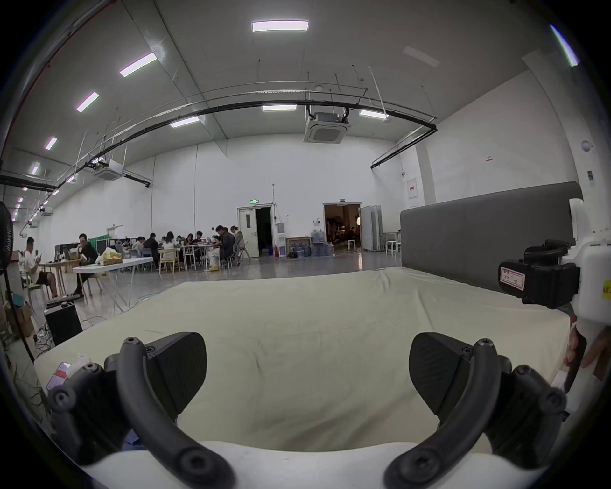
In this photo, of the point at 418,237 and the point at 278,207, the one closer to the camera is the point at 418,237.
As the crow flies, the point at 321,211 to the point at 345,158 is 2.73 m.
Looking through the camera, the point at 424,270 is about 1.19 m away.
From the viewpoint of this photo, the point at 345,158 is 7.33 m away.
Seen from the camera, the point at 275,137 lies at a depth of 6.92 m.
The camera depth at the point at 149,190 is 6.27 m.
The distance between the lens and the point at 321,211 is 7.31 m.
